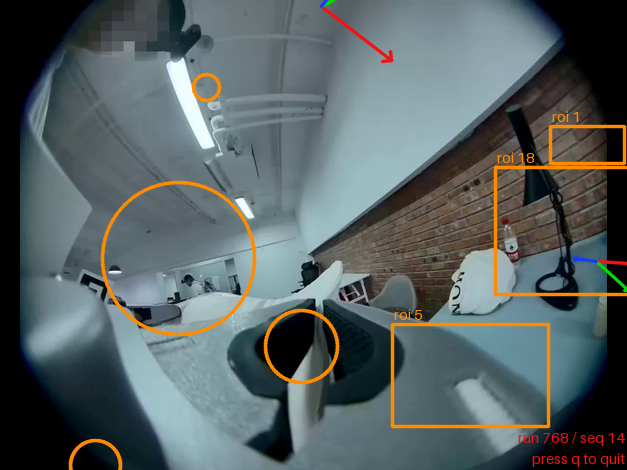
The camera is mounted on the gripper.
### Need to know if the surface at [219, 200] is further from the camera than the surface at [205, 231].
No.

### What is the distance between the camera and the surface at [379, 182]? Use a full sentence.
From where the picture was taken, the surface at [379, 182] is about 1.02 meters away.

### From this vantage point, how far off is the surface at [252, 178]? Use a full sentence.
The surface at [252, 178] lies at roughly 2.29 meters from the camera.

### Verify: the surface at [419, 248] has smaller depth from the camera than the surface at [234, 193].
Yes.

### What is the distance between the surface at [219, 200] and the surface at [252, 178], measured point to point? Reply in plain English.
Straight-line distance, the surface at [219, 200] to the surface at [252, 178]: 1.90 meters.

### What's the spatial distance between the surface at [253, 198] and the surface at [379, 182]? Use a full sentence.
The real-world distance between the surface at [253, 198] and the surface at [379, 182] is approximately 3.40 meters.

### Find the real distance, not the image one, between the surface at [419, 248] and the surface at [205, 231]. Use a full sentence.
The vector from the surface at [419, 248] to the surface at [205, 231] has a length of 5.76 meters.

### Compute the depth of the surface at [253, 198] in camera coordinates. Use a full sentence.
Seen from the camera, the surface at [253, 198] lies at a depth of 3.55 meters.

